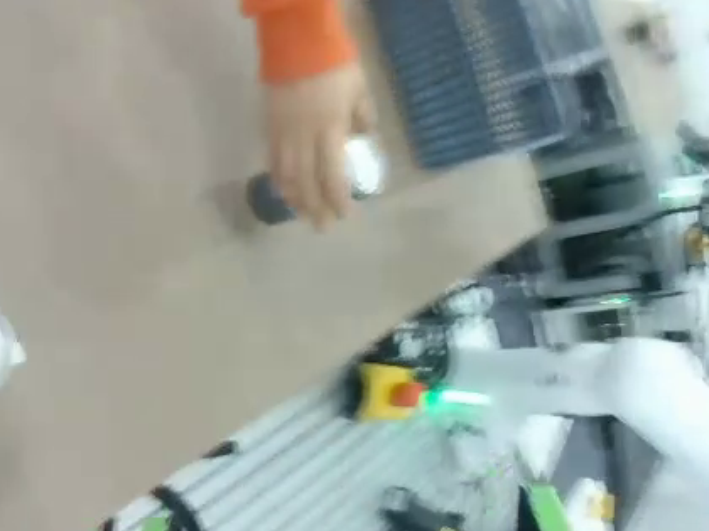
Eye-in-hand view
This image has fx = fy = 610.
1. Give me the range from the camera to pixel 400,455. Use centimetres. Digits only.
92.1
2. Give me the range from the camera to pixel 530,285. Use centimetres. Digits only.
272.2
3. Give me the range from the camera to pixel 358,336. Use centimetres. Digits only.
69.7
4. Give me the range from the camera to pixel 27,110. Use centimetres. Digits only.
45.6
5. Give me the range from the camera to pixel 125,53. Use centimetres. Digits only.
52.8
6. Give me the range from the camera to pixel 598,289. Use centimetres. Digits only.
250.4
